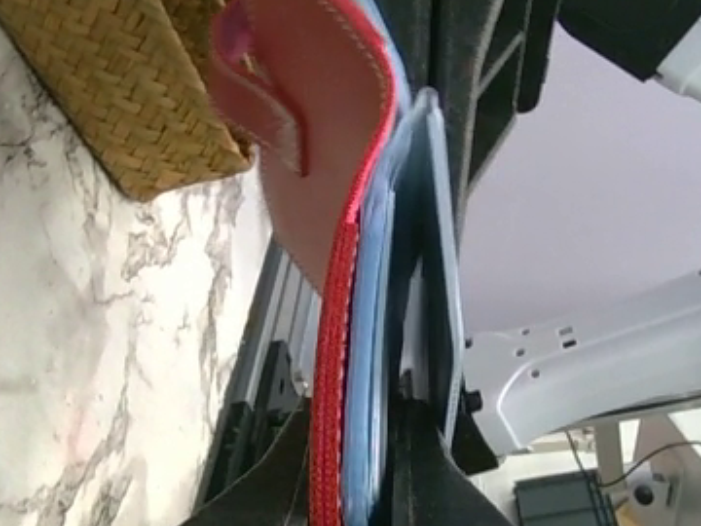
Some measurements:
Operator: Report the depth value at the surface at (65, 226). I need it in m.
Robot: 0.325
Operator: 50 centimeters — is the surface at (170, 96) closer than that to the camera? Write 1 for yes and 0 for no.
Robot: 1
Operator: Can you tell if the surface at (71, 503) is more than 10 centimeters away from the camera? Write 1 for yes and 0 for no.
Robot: 1
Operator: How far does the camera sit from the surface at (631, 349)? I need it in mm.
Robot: 421
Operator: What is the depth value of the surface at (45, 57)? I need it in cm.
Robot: 31.3
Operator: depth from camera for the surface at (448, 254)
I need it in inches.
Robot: 5.2
